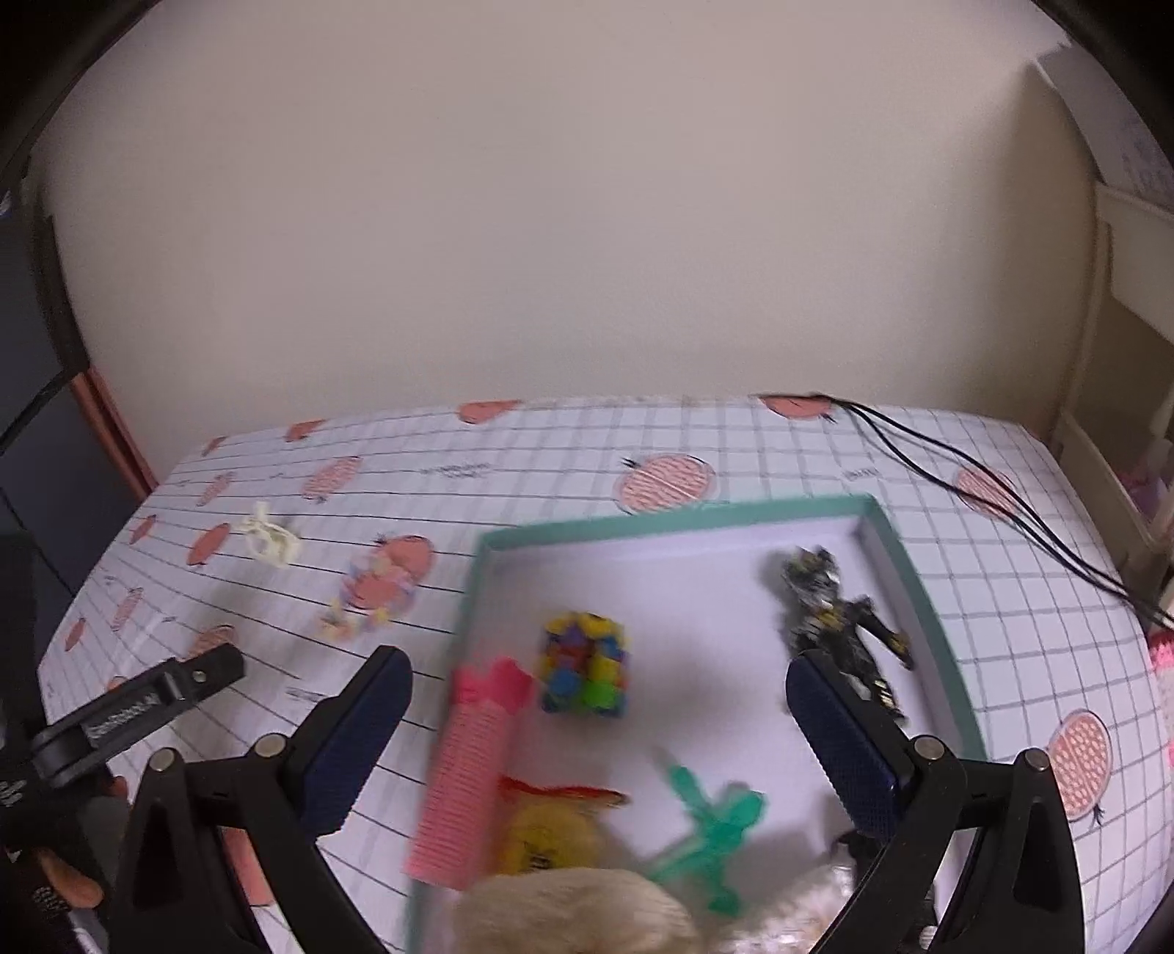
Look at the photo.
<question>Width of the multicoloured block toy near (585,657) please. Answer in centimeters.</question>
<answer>about 3.7 cm</answer>
